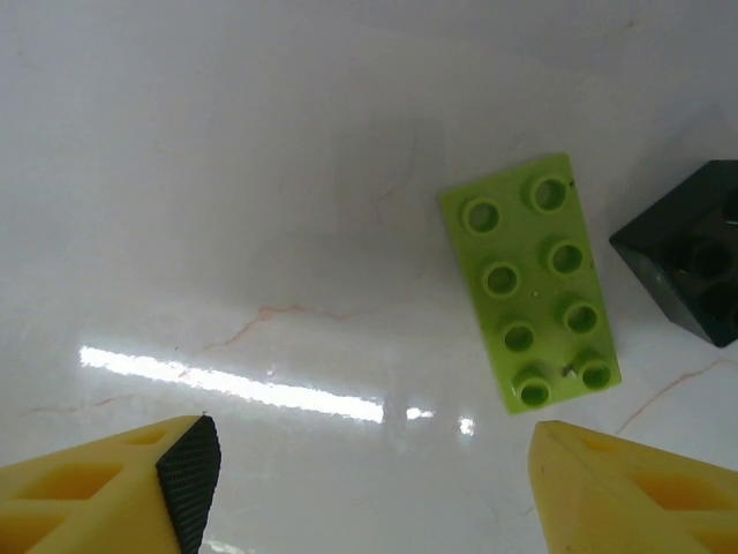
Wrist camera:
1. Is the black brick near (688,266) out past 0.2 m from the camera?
No.
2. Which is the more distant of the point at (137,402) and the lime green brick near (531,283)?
The point at (137,402) is the more distant one.
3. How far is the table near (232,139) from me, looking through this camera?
It's 0.117 m away.
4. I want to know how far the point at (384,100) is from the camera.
The camera is 0.113 m from the point at (384,100).
